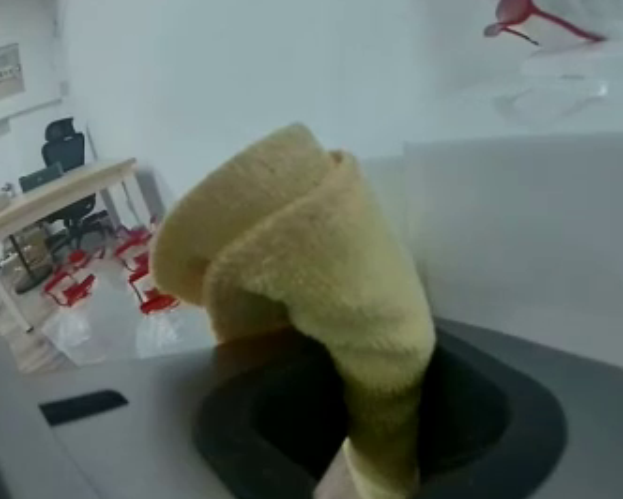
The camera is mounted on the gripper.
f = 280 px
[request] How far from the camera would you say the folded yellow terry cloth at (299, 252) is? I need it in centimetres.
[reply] 7.6cm
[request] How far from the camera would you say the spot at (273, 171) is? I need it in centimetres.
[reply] 7.9cm
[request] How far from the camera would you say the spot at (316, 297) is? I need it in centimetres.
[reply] 7.8cm
